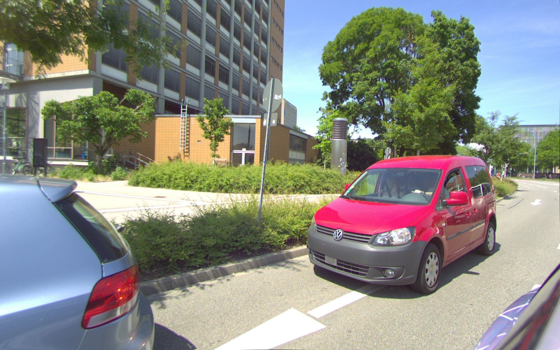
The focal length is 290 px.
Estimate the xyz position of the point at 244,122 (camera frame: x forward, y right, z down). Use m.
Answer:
(22.91, -2.50, -3.72)

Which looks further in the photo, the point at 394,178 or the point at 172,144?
the point at 172,144

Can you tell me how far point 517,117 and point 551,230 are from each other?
24.7 m

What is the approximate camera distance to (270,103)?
5.29 m

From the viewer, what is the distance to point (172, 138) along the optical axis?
24.2m

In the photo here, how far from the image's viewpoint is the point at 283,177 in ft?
48.2

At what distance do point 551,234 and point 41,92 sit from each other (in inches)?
1260

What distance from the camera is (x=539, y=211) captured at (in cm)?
1177

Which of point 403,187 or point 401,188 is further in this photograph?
point 403,187

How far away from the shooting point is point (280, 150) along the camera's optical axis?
85.4 ft

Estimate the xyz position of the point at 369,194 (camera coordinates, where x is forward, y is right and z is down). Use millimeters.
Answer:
(5016, 1622, 373)

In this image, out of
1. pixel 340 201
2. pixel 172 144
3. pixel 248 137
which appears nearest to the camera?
pixel 340 201

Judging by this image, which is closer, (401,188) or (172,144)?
(401,188)

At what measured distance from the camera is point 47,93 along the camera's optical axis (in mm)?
23509

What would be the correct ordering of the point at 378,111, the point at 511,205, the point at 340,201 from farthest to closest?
the point at 378,111 > the point at 511,205 > the point at 340,201

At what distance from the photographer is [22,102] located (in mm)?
24634

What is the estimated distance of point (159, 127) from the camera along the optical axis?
80.2 feet

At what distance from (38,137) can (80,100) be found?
25.9 feet

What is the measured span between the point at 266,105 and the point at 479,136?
1833cm

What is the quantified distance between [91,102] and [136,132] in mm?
3486

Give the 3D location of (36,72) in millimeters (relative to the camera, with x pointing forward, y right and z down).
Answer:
(4097, -3392, -1350)

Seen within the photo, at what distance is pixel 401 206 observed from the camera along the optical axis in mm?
3871

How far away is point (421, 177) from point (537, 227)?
5.01m
